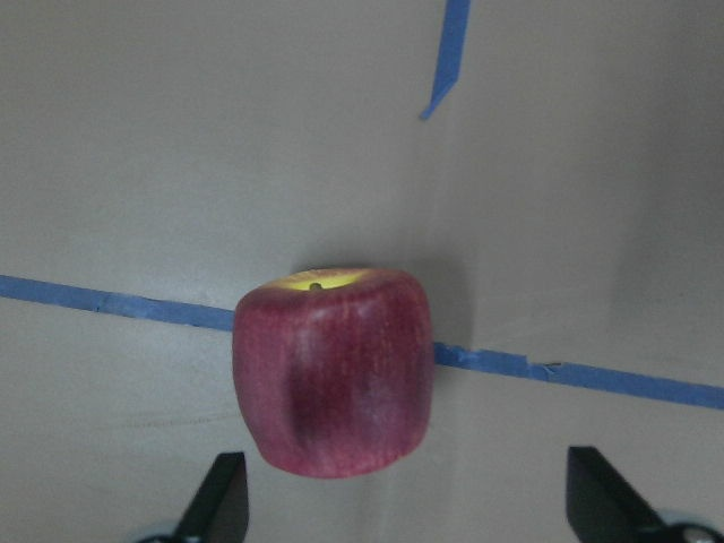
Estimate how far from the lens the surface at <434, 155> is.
224 mm.
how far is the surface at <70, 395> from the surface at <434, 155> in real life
199 mm.
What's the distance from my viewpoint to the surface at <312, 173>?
228 mm.
